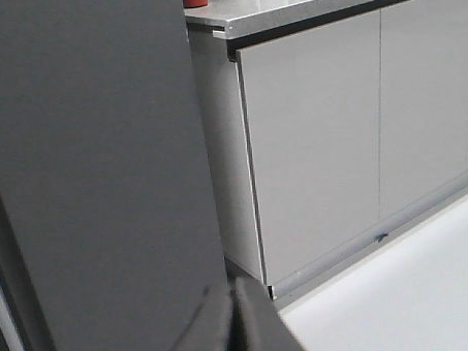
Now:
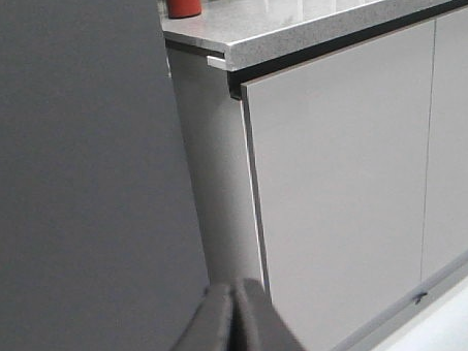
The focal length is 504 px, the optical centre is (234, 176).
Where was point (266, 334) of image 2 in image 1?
on the gripper
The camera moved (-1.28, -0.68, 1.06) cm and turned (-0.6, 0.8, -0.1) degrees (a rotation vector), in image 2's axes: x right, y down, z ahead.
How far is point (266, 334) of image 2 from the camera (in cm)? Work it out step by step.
Match in image 1: it moves with the camera, so can't triangulate
Depth by eye ≈ 8.8 cm
